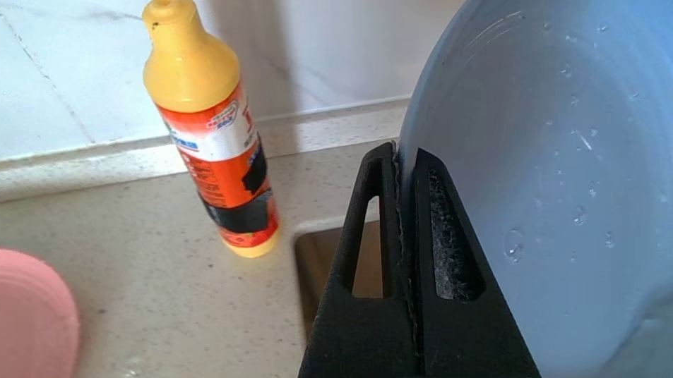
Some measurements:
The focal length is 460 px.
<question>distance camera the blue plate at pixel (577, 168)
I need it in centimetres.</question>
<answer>19.9 cm or so.</answer>
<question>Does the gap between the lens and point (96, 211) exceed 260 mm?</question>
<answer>yep</answer>
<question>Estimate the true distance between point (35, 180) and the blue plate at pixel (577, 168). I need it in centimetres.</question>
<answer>roughly 50.0 cm</answer>
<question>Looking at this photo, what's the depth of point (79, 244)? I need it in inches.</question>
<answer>Roughly 17.7 in from the viewpoint.</answer>
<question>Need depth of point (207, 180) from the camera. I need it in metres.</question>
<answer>Its depth is about 0.344 m.</answer>
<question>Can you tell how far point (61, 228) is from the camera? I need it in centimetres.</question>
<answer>That's 46.3 cm.</answer>
